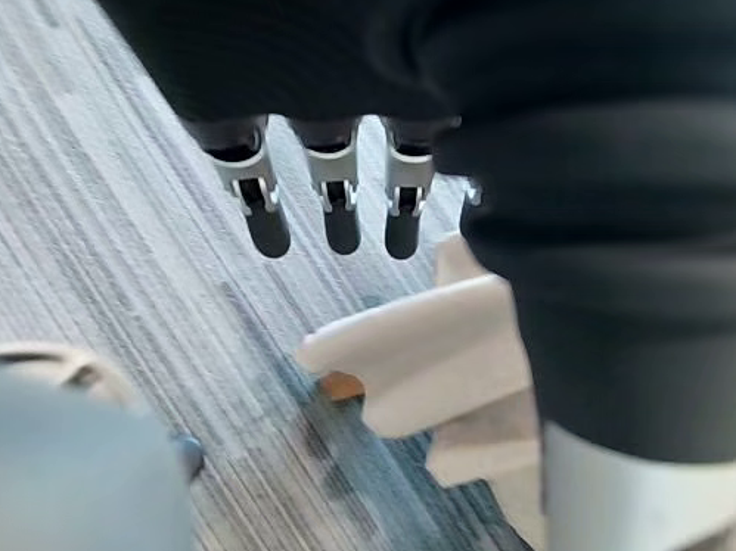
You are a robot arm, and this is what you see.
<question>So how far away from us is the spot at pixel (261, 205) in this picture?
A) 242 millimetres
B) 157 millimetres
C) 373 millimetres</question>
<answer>B</answer>
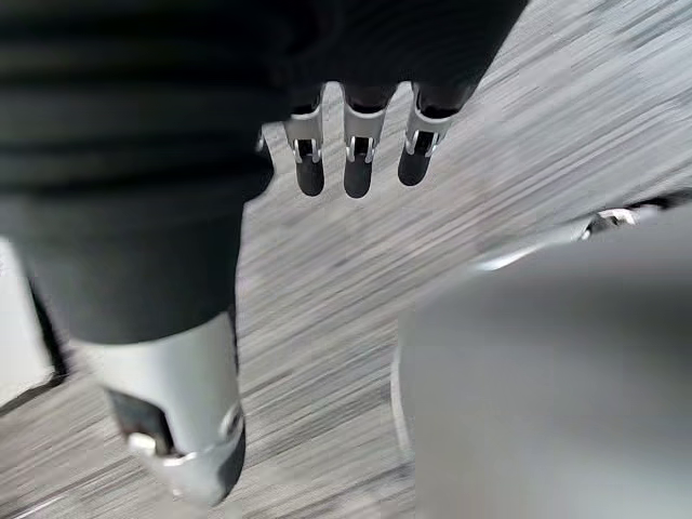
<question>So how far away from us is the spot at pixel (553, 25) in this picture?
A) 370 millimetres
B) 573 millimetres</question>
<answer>B</answer>
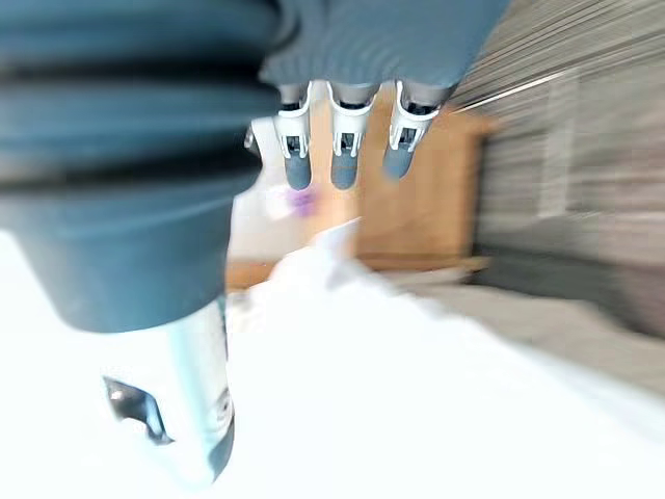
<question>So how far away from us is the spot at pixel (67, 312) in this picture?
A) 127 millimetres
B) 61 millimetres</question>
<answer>B</answer>
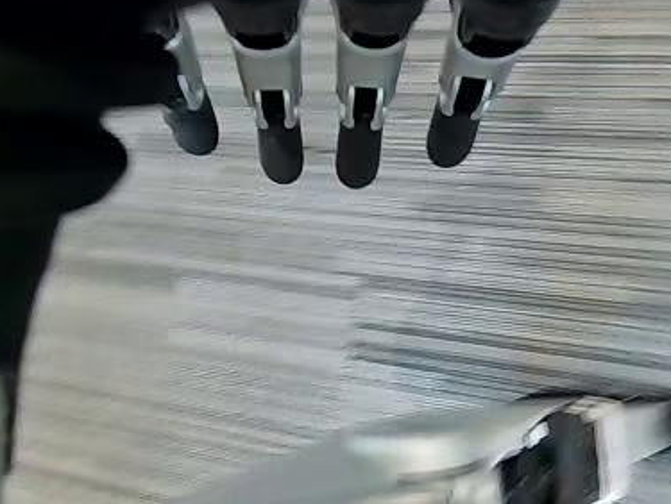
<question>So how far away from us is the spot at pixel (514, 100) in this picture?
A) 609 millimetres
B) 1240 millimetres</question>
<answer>A</answer>
